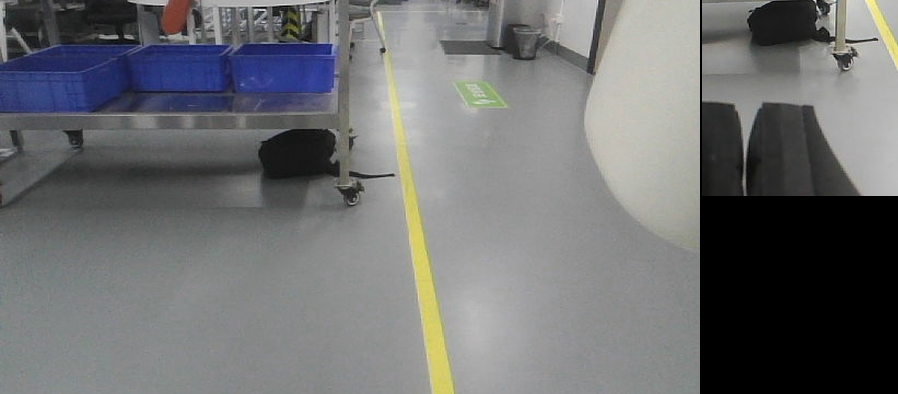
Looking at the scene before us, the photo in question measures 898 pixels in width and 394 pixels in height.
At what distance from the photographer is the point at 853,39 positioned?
2347mm

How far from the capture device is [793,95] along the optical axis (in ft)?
6.554

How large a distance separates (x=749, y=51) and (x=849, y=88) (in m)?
0.523

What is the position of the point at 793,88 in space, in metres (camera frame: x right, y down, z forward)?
(-0.024, -0.039, 2.007)

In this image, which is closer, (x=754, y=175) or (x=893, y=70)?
(x=754, y=175)

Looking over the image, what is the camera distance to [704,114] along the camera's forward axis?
104 mm

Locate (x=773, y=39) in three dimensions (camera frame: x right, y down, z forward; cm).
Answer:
(-11.9, -26.3, 221.9)

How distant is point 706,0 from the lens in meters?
1.934

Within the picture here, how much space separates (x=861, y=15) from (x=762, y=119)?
2586mm

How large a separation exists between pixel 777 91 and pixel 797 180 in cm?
193.4

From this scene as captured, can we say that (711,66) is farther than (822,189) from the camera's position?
Yes

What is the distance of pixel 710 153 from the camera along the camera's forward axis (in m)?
0.093

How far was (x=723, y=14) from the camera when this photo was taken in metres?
2.699

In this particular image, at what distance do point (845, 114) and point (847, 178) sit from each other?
1.793m

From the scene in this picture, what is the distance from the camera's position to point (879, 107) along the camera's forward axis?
6.300ft

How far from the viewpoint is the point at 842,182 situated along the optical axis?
0.091m

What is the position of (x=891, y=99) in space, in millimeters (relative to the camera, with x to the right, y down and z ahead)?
(346, -1, 1972)

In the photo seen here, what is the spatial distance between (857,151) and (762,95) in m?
0.491

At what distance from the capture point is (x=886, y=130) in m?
1.812

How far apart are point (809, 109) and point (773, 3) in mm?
2264
